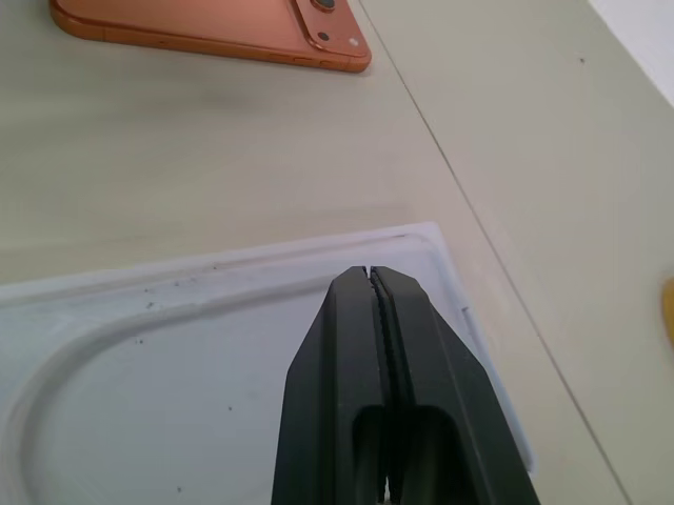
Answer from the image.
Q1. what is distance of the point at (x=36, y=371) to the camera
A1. 11.5 centimeters.

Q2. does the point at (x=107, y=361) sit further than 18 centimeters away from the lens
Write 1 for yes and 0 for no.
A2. 0

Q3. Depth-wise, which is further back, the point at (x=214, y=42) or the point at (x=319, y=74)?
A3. The point at (x=319, y=74).

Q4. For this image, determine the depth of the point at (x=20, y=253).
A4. 12.6 centimeters.

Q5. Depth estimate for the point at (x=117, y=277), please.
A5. 13.5 centimeters.

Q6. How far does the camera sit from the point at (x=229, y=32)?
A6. 21.0 centimeters.

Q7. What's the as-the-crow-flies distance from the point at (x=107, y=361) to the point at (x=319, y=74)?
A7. 19.0 centimeters.

